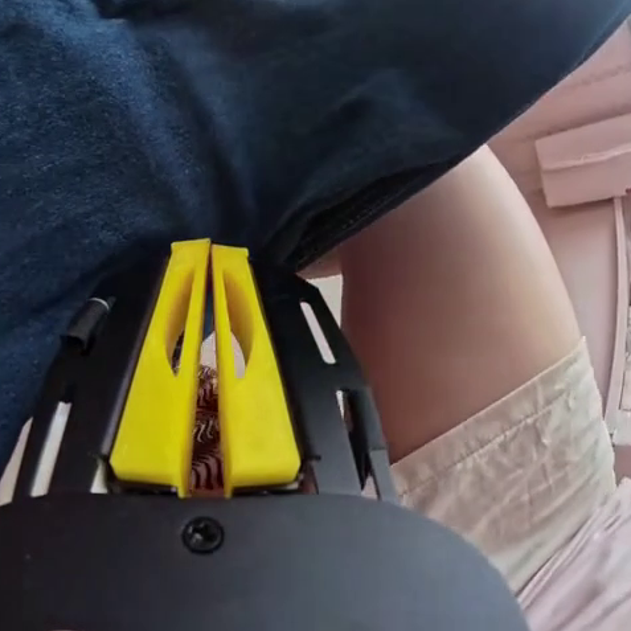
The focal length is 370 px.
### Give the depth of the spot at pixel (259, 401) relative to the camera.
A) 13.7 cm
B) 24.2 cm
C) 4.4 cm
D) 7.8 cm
D

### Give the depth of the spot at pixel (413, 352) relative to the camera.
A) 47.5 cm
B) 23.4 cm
B

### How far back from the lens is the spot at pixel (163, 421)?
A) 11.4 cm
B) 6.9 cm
B

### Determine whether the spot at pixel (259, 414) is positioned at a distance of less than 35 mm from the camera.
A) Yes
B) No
B

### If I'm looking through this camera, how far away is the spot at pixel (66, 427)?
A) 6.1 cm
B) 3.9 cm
A

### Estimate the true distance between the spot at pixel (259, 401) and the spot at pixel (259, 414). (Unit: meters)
0.003 m

